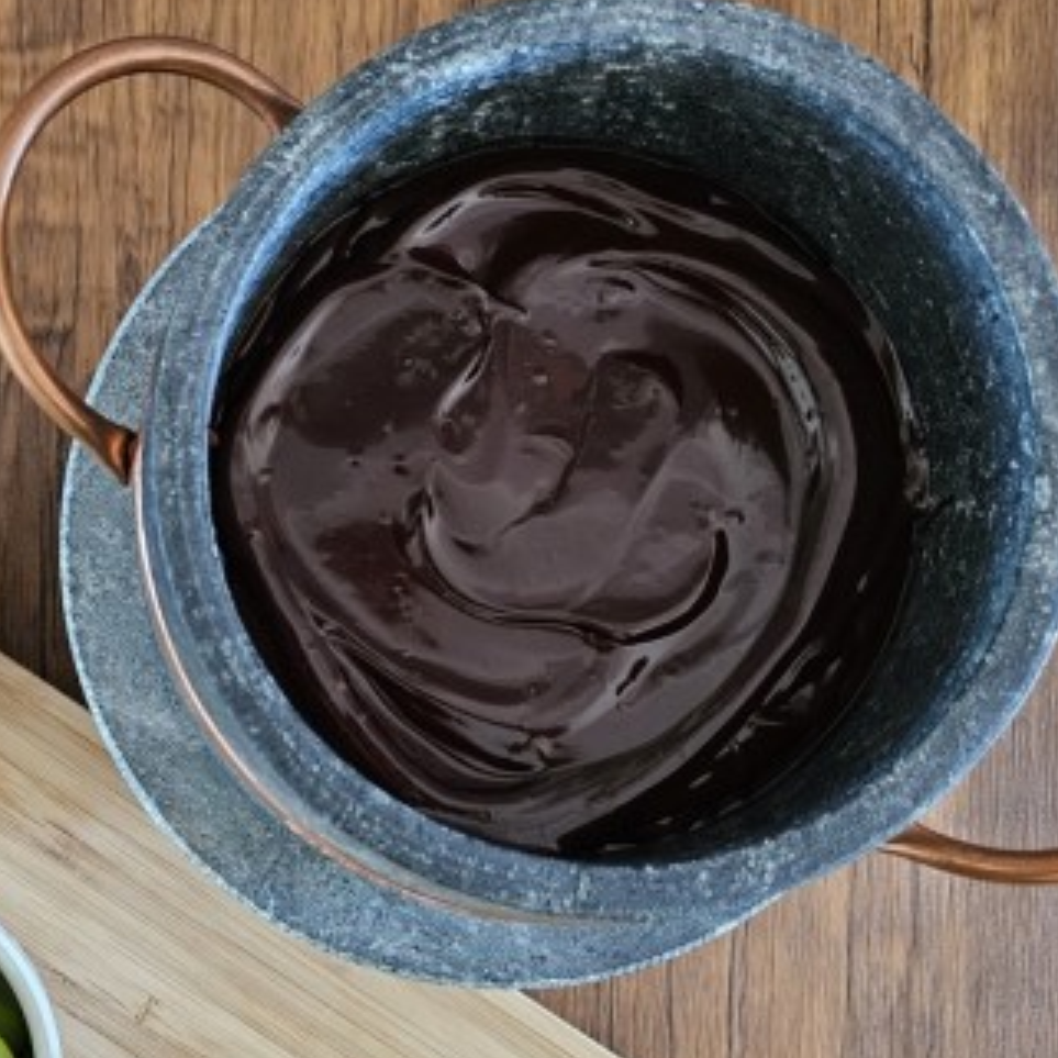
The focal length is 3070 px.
The melted chocolate is at a depth of 623 mm.
Pixel (x=565, y=393) has a depth from the camera of 626 mm.
Pixel (x=980, y=262) sits 612 mm from the camera.
The straight-line distance between the melted chocolate at (x=568, y=496) and pixel (x=617, y=209) is 67 mm.
The camera depth at pixel (x=617, y=209) is 644 mm.
The straight-line distance between pixel (x=980, y=262) and pixel (x=565, y=393) is 86 mm.
